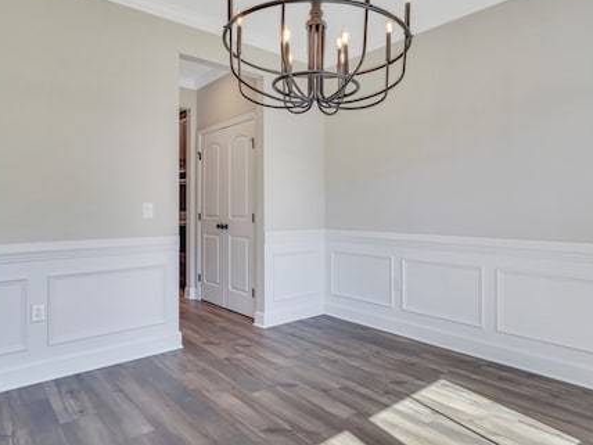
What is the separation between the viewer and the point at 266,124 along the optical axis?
3938mm

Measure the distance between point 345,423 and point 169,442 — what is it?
2.98 feet

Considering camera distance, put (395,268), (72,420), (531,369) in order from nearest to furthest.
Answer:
(72,420) → (531,369) → (395,268)

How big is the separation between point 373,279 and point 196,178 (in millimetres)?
2592

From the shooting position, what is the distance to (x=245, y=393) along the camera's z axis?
2.64 m

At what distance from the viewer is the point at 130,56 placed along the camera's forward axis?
315 cm

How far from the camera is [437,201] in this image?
3373mm

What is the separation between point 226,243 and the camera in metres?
4.68

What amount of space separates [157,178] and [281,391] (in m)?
1.88

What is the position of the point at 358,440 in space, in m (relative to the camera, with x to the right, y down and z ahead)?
(0.32, 1.09, 2.08)

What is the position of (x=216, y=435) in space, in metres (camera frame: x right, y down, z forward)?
(-0.40, 1.09, 2.16)

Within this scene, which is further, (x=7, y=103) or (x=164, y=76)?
(x=164, y=76)

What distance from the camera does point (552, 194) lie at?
106 inches

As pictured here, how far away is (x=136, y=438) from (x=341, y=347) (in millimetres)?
1730

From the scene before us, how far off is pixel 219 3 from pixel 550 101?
2.56 m

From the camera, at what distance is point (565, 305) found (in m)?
2.66

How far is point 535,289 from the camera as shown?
2803 mm

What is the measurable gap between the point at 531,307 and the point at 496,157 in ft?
3.64

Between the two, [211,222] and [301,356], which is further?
[211,222]

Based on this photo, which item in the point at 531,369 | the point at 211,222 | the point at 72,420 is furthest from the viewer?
the point at 211,222

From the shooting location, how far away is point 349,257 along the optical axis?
164 inches

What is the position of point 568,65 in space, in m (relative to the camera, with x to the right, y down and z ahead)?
(1.80, -1.04, 2.57)

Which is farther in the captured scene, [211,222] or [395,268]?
[211,222]
